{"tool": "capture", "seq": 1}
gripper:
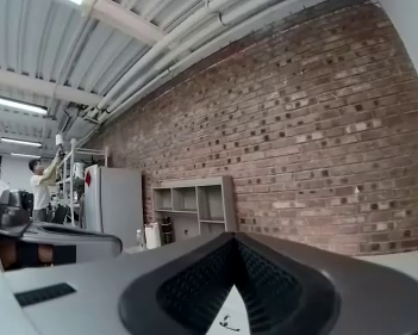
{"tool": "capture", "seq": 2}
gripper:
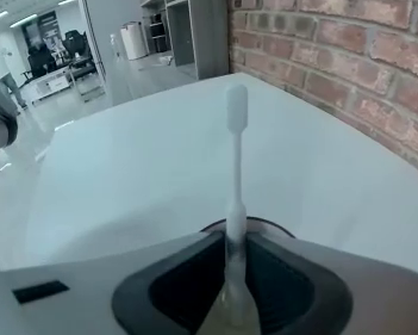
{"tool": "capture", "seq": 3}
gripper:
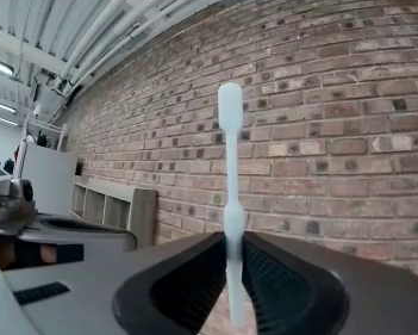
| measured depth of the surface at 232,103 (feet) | 0.3 |
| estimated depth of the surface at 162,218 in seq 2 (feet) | 0.7 |
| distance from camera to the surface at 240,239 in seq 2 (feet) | 0.4 |
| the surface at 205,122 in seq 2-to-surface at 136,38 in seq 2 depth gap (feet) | 1.8 |
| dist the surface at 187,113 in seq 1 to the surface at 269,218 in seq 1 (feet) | 4.0 |
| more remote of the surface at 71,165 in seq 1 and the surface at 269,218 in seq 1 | surface at 71,165 in seq 1 |
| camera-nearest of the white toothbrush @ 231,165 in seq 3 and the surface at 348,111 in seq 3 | white toothbrush @ 231,165 in seq 3 |
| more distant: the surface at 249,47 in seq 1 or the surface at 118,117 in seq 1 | surface at 118,117 in seq 1 |
